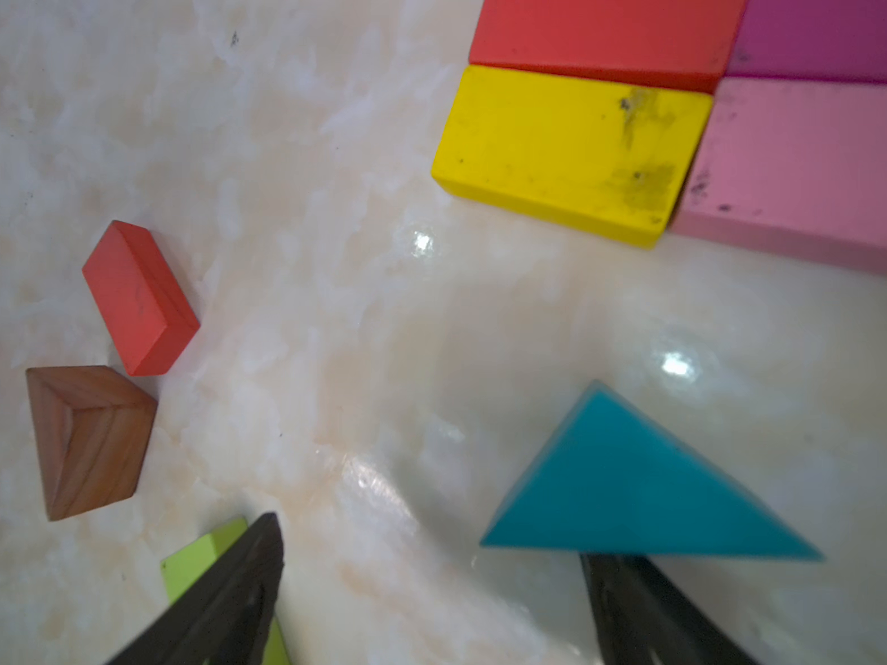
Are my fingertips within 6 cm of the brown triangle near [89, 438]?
No

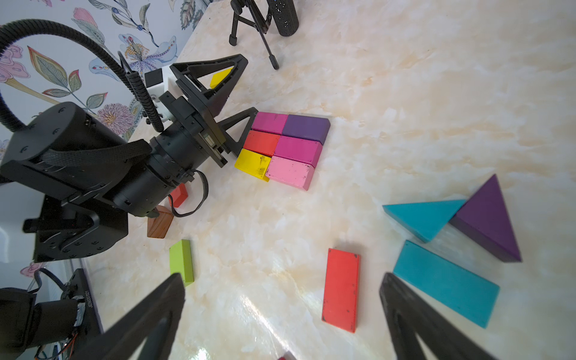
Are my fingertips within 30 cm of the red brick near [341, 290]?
Yes

